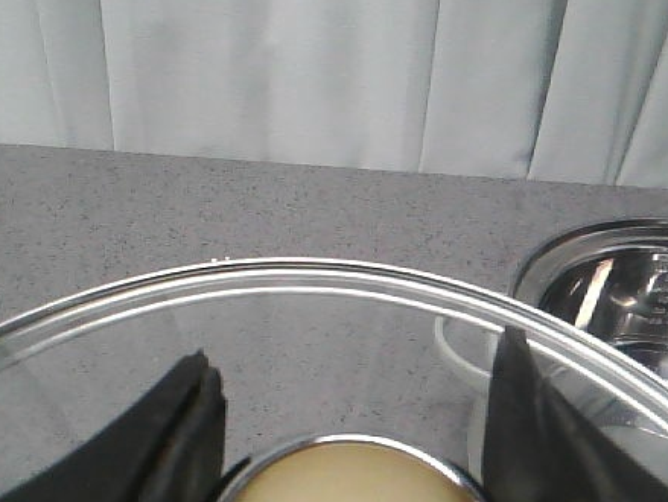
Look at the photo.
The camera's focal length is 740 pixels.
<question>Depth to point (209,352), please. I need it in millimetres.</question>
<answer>Approximately 511 millimetres.</answer>
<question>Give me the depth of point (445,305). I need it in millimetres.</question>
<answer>Roughly 218 millimetres from the viewpoint.</answer>
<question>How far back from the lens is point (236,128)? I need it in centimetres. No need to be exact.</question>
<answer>Depth: 77 centimetres.</answer>
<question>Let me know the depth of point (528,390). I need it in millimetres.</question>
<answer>Somewhere near 111 millimetres.</answer>
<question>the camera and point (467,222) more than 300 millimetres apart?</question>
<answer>yes</answer>
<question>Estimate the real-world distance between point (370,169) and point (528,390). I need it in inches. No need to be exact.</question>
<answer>It's about 27 inches.</answer>
